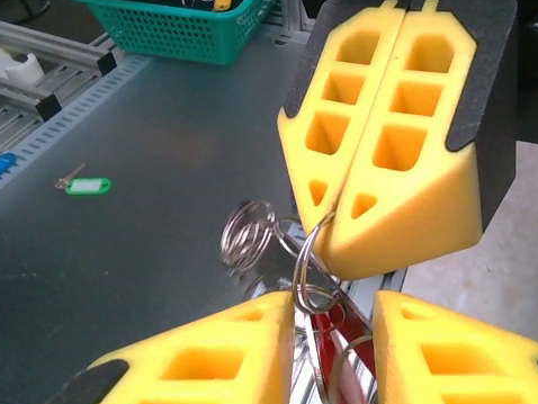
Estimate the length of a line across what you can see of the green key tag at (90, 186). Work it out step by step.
True span: about 4.8 cm
Edges: (66, 186), (109, 186)
Span in pixels = 109 - 66 = 43 px
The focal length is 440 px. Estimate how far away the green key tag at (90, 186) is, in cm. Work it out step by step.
Depth = focal length * true span / span in pixels = 440 * 4.8 / 43 = 49.1 cm
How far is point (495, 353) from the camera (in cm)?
6.6
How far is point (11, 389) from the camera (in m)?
0.355
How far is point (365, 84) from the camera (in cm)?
10.8
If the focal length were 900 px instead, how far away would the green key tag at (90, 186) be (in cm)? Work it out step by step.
Depth = focal length * true span / span in pixels = 900 * 4.8 / 43 = 100.5 cm
